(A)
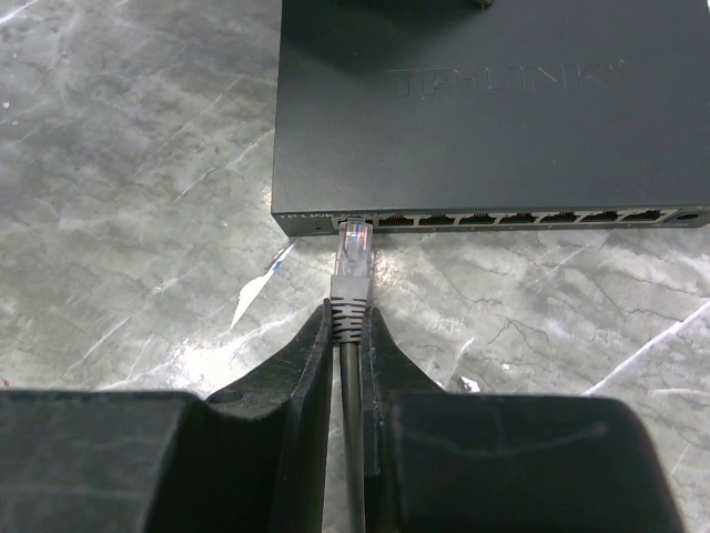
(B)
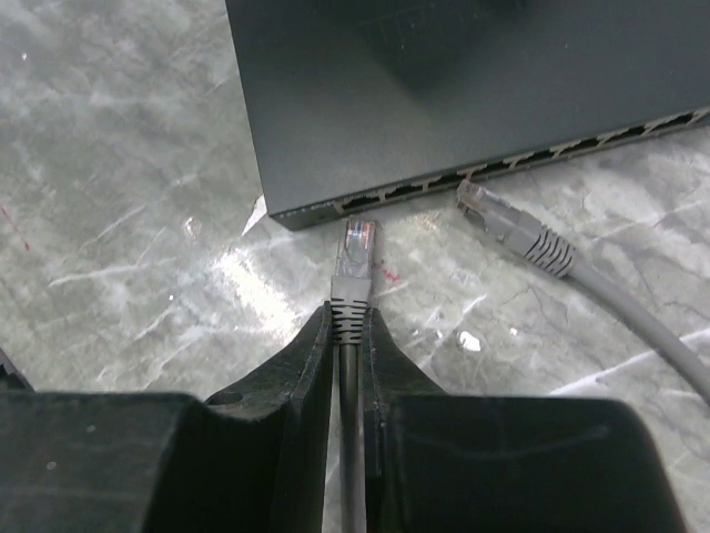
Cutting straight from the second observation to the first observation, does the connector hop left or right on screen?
left
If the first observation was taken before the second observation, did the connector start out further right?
no
